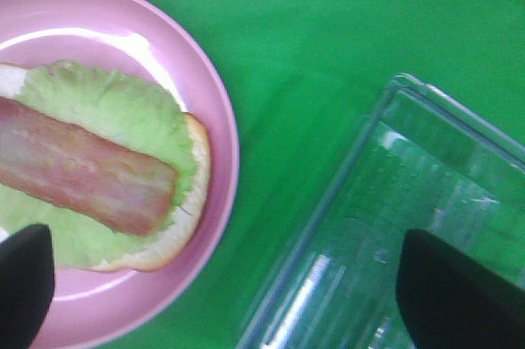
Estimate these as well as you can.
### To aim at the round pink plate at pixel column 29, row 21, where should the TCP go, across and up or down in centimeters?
left by 11.6, then up by 4.0

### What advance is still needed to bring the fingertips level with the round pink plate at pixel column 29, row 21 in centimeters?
18.7

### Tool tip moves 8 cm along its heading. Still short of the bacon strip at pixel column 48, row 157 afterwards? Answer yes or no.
Yes.

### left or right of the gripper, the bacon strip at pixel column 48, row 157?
left

